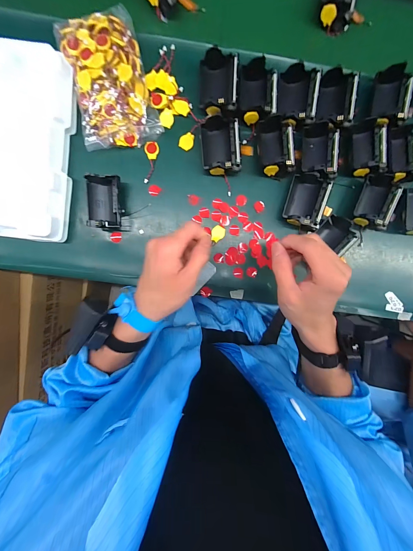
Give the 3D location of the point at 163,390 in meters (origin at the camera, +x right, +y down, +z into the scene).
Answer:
(-0.044, 0.117, 0.249)

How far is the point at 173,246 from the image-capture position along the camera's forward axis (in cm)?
26.7

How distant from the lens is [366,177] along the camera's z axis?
36.4 cm

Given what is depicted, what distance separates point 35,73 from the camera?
324 mm

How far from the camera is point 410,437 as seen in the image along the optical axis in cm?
50.3

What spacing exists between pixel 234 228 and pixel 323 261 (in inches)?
6.23

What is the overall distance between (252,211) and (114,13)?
32.2cm

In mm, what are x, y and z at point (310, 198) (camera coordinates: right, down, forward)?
(155, -115, 366)

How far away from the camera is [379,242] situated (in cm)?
39.2

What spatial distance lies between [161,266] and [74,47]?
1.037ft

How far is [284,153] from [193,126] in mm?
139

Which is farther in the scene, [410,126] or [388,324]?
[388,324]

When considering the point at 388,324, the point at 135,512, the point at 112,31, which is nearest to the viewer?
the point at 135,512

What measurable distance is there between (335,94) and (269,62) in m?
0.106

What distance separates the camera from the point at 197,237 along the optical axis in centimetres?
29.3

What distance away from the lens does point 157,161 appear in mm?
365

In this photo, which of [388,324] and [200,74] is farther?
[388,324]

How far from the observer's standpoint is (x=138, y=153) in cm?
36.3

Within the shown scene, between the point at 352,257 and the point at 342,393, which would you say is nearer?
the point at 342,393

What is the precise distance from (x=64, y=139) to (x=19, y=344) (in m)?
0.484

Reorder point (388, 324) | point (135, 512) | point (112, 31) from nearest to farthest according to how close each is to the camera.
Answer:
point (135, 512) → point (112, 31) → point (388, 324)

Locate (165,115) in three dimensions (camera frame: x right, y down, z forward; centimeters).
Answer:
(-6.0, -23.3, 35.8)

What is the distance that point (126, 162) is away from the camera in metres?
0.365
